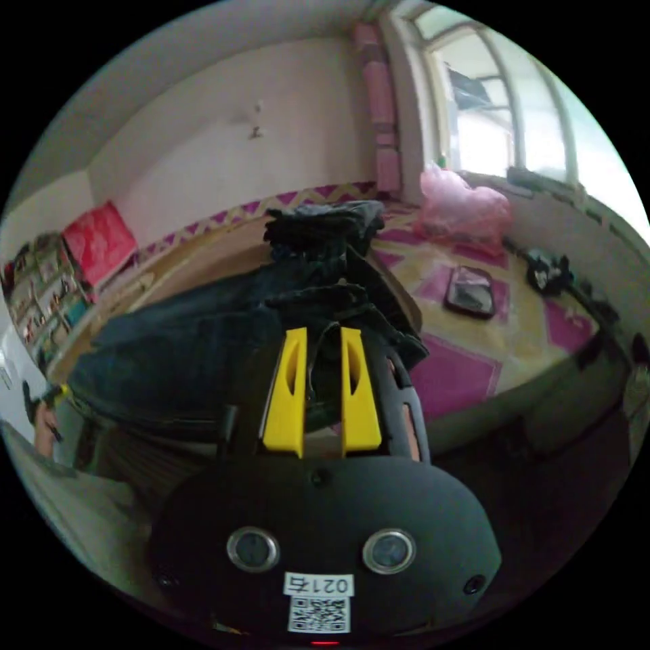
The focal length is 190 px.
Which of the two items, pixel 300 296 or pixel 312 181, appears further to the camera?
pixel 312 181

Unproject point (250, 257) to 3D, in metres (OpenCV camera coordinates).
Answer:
(-0.290, -0.276, 0.669)

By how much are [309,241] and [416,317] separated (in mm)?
429

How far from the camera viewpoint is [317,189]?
161.4 centimetres

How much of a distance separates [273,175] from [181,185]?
110.3cm

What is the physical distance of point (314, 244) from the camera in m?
0.581

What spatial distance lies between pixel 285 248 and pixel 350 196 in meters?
1.527

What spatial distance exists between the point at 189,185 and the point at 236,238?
1.483 m

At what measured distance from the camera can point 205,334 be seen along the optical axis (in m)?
0.346

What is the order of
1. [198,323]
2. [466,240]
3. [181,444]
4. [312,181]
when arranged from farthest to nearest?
[312,181] → [466,240] → [198,323] → [181,444]

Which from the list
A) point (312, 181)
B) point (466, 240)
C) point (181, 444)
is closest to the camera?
point (181, 444)

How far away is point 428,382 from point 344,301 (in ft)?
0.660

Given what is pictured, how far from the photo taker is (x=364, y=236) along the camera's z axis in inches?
20.82

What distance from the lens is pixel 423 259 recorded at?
0.533 metres

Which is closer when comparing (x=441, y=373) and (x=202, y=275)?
(x=441, y=373)

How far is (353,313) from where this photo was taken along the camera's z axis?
0.321 meters

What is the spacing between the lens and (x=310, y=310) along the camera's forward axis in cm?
36.4

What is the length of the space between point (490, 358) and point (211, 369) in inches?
18.96

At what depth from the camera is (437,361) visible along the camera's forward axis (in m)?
0.276

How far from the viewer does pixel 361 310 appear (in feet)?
1.052

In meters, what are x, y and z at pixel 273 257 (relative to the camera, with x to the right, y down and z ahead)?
(-0.185, -0.252, 0.628)

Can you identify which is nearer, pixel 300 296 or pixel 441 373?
pixel 441 373

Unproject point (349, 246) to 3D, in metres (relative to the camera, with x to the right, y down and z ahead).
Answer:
(0.063, -0.229, 0.492)
